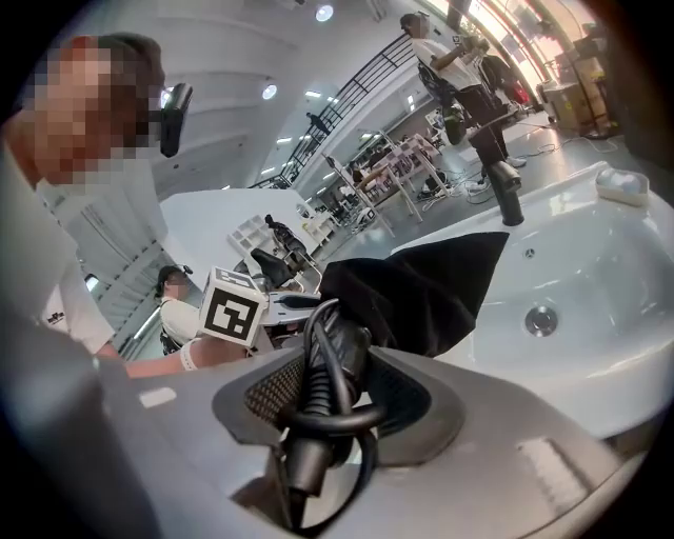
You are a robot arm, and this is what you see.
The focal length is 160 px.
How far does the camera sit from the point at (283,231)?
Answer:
3.14 metres
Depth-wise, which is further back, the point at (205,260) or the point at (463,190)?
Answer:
the point at (205,260)
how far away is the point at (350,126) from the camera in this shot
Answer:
4.38 metres
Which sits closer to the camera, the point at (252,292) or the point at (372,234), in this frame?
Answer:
the point at (252,292)
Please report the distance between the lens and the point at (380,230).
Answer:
2.25 metres
